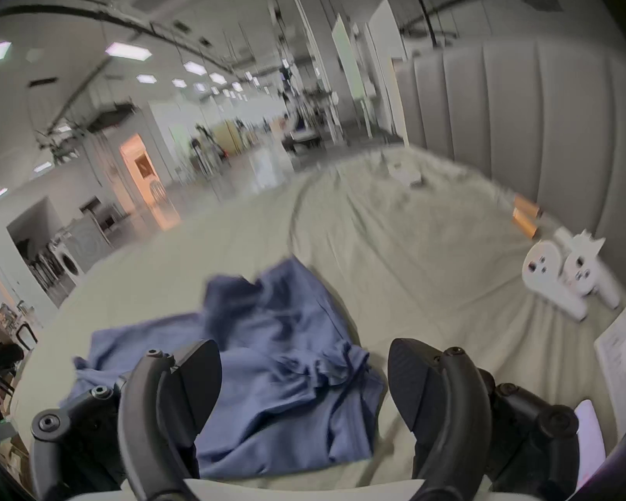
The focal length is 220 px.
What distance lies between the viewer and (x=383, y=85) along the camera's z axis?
2461 mm

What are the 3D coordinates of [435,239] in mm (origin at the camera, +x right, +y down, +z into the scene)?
(214, -18, 347)

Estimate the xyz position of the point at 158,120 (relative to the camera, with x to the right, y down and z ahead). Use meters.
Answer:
(-4.709, -3.959, 4.829)

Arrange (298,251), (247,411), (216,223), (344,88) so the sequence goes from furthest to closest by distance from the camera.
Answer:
1. (344,88)
2. (216,223)
3. (298,251)
4. (247,411)

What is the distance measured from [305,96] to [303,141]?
0.801 metres

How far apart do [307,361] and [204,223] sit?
703 mm

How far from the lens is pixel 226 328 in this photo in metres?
0.303

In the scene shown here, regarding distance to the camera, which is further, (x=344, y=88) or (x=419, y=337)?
(x=344, y=88)

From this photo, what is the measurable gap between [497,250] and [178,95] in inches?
315.99

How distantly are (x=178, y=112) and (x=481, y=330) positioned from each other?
7.899 meters

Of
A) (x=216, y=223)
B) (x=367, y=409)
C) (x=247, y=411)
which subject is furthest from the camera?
(x=216, y=223)

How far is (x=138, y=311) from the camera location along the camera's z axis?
0.425 m

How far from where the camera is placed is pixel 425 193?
46.7 centimetres

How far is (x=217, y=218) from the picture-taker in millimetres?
746

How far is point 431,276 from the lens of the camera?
29.4cm

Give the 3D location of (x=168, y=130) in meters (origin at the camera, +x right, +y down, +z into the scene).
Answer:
(-4.426, -3.691, 5.141)

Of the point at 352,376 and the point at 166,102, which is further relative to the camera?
the point at 166,102

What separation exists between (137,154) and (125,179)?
3.085 feet

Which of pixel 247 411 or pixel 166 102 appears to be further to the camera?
pixel 166 102

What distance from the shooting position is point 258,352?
0.259 m

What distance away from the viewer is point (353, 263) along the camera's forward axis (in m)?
0.368

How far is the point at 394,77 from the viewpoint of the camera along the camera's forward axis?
651mm

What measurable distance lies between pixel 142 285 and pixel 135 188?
7534mm
